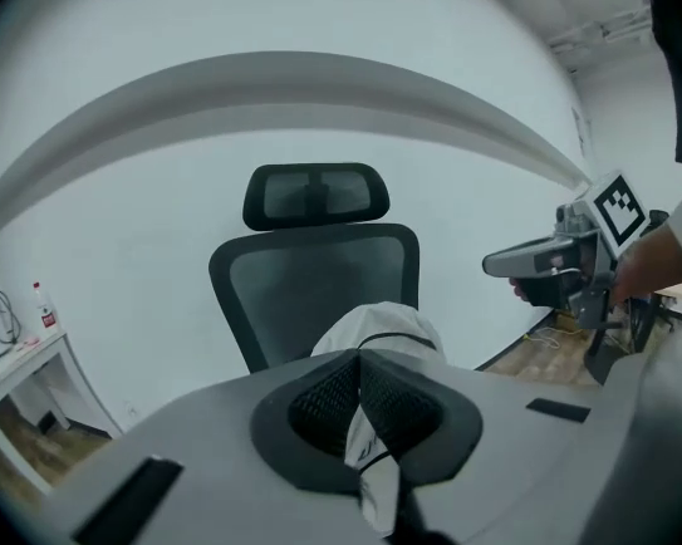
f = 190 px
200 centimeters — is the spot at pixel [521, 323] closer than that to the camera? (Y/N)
Y.

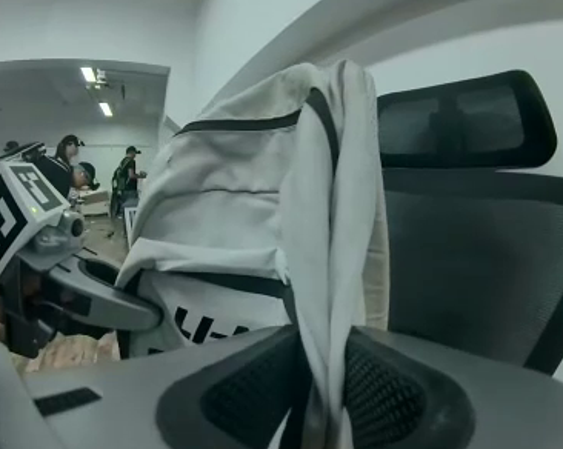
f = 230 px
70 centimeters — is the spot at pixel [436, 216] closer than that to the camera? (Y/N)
Y.

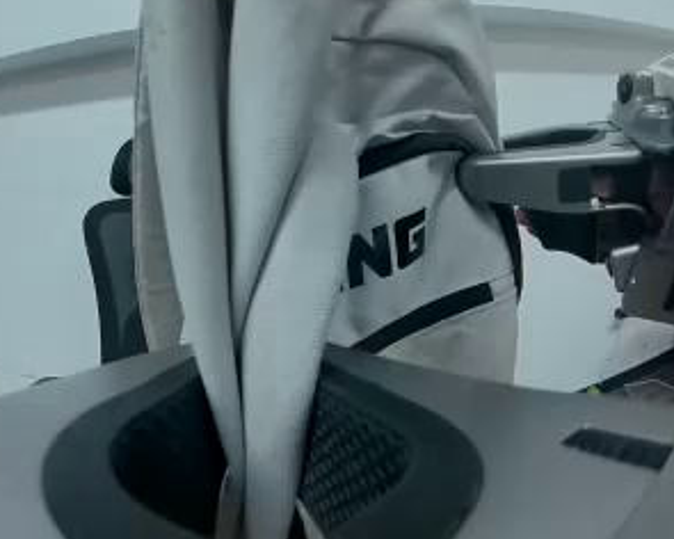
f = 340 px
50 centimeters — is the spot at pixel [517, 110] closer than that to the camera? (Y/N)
N.

